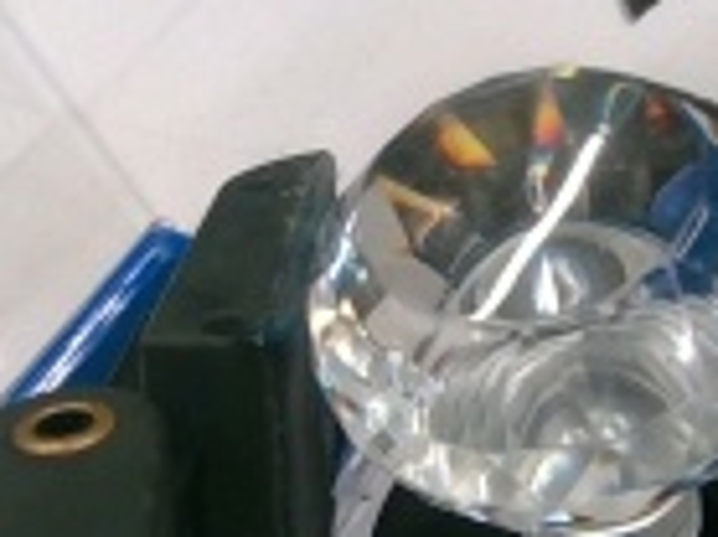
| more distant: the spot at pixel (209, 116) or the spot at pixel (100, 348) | The spot at pixel (209, 116) |
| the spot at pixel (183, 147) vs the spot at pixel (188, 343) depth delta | 0.282 m |
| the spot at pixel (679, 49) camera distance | 0.364 m |
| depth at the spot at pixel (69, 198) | 0.298 m |
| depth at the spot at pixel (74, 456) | 0.075 m |
